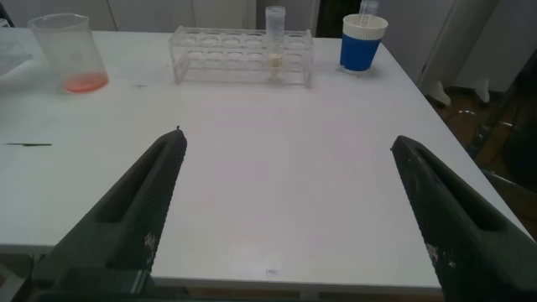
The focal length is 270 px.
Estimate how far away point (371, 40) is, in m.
0.47
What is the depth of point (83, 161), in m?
0.33
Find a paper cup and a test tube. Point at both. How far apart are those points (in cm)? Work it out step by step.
Paper cup: at (362, 37), depth ≈ 47.1 cm
Test tube: at (277, 32), depth ≈ 44.0 cm
Gap in the image plane ≈ 15.0 cm
Depth gap = 47.1 − 44.0 = 3.1 cm
Total distance = √(gap in the image plane² + depth gap²) = √(15.0² + 3.1²) = 15.3 cm
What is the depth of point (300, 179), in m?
0.32
